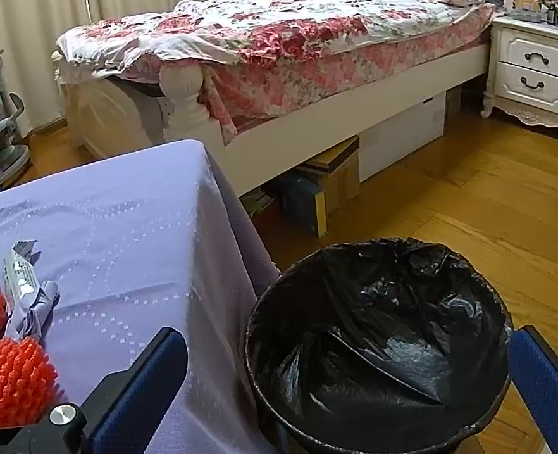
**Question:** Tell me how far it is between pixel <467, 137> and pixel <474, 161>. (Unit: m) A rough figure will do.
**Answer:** around 0.2 m

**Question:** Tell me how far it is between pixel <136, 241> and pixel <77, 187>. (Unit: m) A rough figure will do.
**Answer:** around 0.2 m

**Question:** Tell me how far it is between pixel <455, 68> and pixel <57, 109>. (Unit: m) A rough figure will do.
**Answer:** around 2.8 m

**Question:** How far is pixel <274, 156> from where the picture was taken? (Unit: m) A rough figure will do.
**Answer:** around 1.0 m

